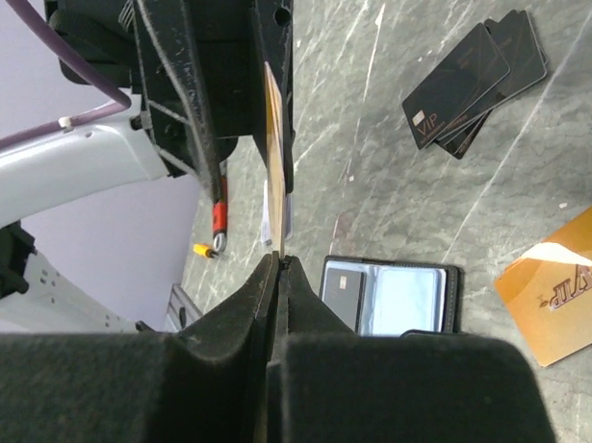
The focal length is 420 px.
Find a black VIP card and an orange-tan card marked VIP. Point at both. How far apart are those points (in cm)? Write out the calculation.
Black VIP card: pixel (473, 67), depth ≈ 29.4 cm
Orange-tan card marked VIP: pixel (580, 286), depth ≈ 21.1 cm
Difference across the image ≈ 14.2 cm
Depth difference = 29.4 - 21.1 = 8.3 cm
Distance = sqrt(difference across the image^2 + depth difference^2) = sqrt(14.2^2 + 8.3^2) = 16.4 cm
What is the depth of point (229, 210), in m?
0.684
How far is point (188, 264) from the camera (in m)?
0.840
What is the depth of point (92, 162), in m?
0.318
